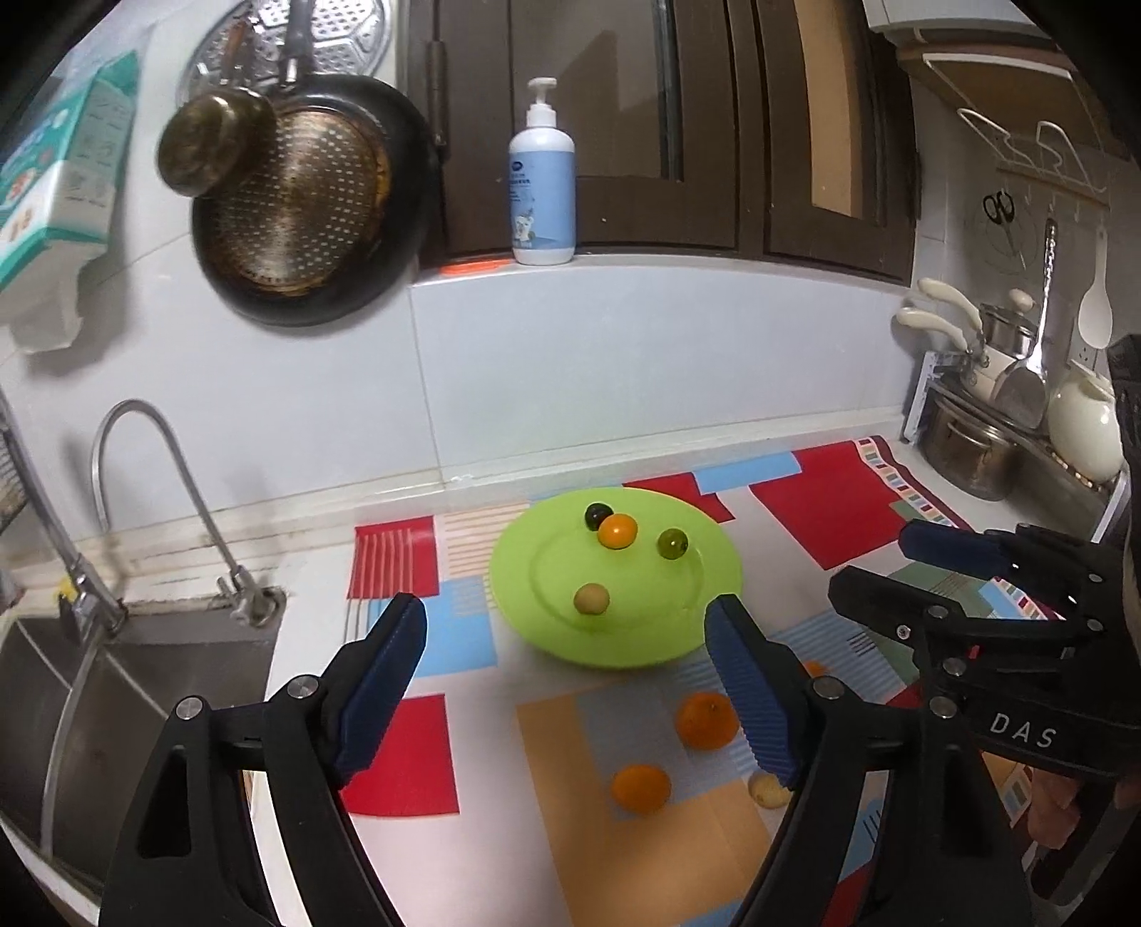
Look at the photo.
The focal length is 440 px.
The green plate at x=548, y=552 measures 21.4 cm across.
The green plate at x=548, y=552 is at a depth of 40.1 cm.
